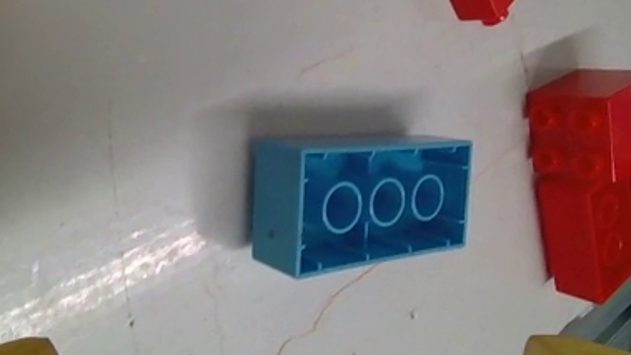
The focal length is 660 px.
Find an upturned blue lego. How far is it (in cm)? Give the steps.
Pixel: (365, 204)
Endpoints: (360, 139), (360, 264)
Size in the image = 264 - 139 = 125 px
True size ~ 3.2 cm
Depth = focal length * true size / size in the image = 660 * 3.2 / 125 = 16.9 cm
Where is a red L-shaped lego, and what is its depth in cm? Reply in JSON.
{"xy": [595, 170], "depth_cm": 22.7}
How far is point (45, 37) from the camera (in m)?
0.139
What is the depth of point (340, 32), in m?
0.188
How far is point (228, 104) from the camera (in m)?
0.168
